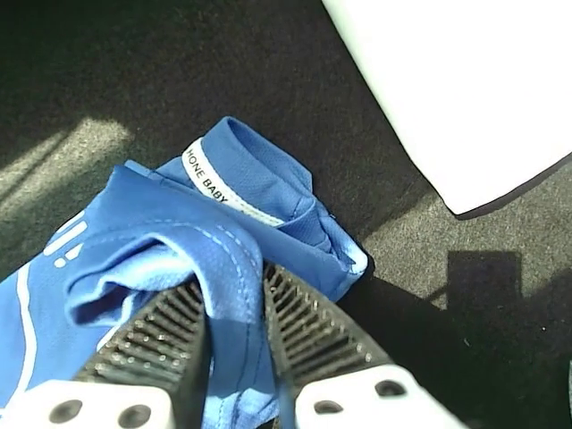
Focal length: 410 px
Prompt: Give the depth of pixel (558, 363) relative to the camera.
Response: around 0.187m

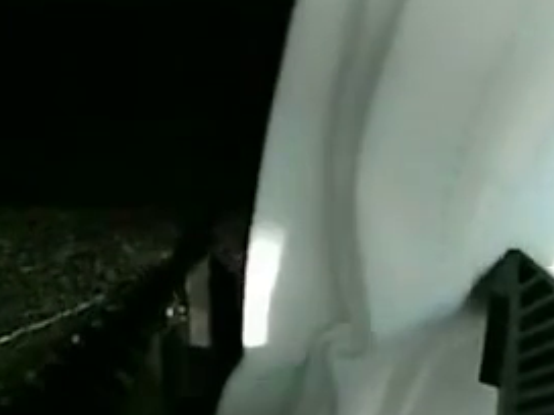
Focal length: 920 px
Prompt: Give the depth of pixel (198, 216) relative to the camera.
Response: around 0.133m

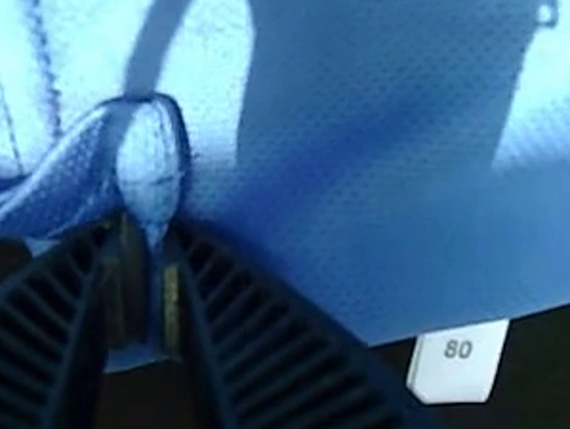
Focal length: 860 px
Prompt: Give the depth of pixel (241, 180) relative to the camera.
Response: around 0.129m

